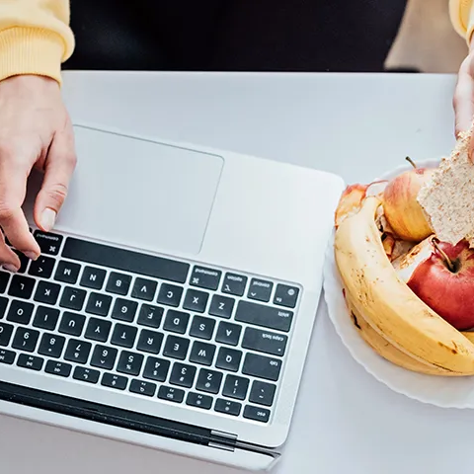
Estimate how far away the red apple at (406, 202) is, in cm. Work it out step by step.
Edges: (412, 168), (412, 241)
True span ≈ 6.4 cm
Apparent span = 241 - 168 = 73 px
Focal length ≈ 720 px
Distance from the camera = focal length × true span / apparent span = 720 × 6.4 / 73 = 63.1 cm
